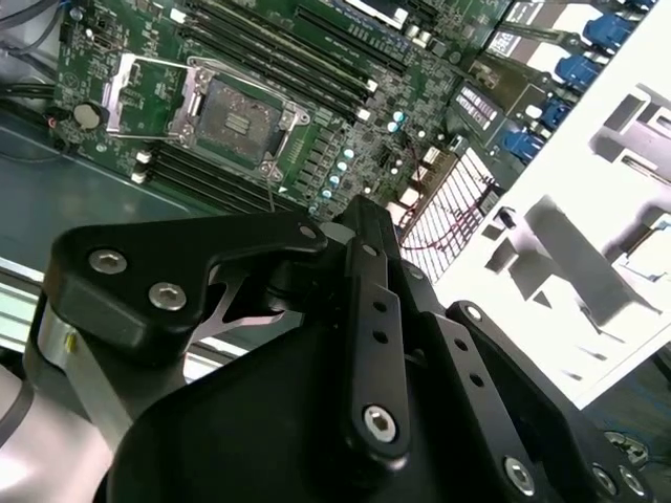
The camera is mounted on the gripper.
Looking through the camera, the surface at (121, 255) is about 3.1 inches away.
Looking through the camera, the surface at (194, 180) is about 14.4 inches away.
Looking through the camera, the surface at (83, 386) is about 3.0 inches away.
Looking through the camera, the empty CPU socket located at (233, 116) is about 13.2 inches away.
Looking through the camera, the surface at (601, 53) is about 7.7 inches away.
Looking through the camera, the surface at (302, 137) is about 13.5 inches away.
